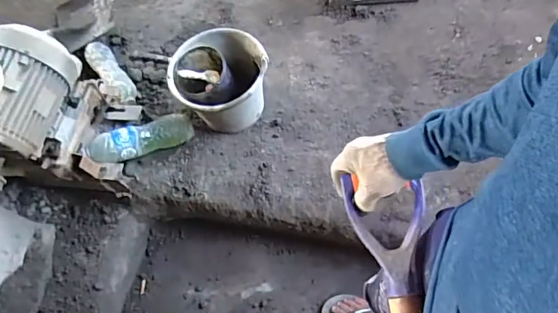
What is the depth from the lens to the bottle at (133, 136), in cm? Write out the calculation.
Edges: (86, 155), (193, 125)
Real span parallel to the image plane ≈ 30.8 cm
Apparent span = √((193 - 86)² + (155 - 125)²) = 111 px
Focal length ≈ 470 px
Depth = focal length · real span / apparent span = 470 · 30.8 / 111 = 130.4 cm
